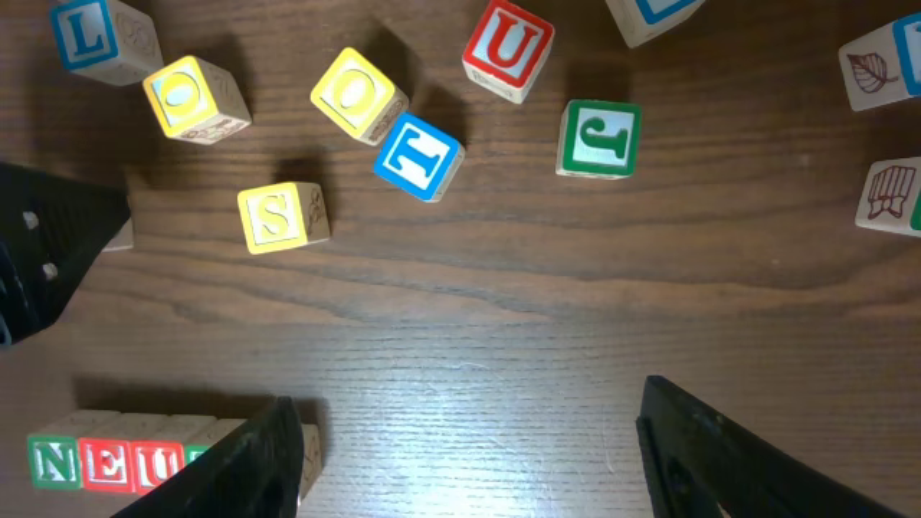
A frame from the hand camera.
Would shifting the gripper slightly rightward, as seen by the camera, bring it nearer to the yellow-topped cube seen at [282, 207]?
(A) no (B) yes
A
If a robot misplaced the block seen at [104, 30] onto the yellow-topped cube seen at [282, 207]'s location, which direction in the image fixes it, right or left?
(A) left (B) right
A
